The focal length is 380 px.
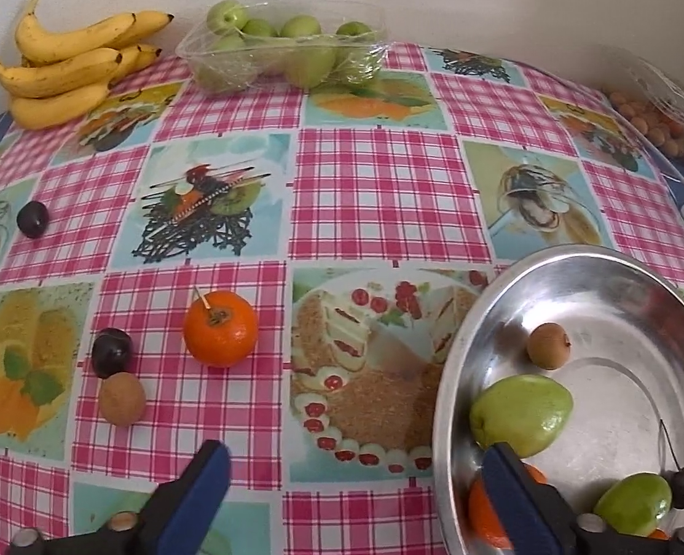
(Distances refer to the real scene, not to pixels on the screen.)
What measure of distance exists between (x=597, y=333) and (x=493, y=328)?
3.51 inches

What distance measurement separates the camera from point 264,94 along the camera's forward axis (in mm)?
311

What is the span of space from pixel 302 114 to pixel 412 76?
0.136 meters

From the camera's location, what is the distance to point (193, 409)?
0.560 feet

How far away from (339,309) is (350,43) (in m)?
0.221

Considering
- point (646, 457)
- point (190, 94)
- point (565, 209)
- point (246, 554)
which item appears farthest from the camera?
point (190, 94)

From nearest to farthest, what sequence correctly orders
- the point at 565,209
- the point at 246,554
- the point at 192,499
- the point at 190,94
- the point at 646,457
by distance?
the point at 192,499
the point at 246,554
the point at 646,457
the point at 565,209
the point at 190,94

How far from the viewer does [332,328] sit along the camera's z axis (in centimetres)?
19.5

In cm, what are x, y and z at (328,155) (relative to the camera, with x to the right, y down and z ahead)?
(-1.0, -8.9, 26.4)

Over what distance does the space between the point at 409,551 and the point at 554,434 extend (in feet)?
0.284

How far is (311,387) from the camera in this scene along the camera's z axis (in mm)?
180

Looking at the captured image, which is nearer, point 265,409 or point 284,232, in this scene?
point 265,409

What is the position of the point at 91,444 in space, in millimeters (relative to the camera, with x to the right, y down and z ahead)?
(-137, 83, 156)

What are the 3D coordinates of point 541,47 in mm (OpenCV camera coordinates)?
(244, -307, 368)

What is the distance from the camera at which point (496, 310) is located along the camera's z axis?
0.567 feet

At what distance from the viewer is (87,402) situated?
0.169m

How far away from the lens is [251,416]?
0.558 feet

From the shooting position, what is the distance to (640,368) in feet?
0.610

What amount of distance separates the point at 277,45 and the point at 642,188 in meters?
0.356

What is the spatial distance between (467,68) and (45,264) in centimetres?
44.1

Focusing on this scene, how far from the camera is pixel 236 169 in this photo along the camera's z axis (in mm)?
257

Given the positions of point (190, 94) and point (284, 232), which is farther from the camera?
point (190, 94)

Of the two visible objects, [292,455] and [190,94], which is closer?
[292,455]
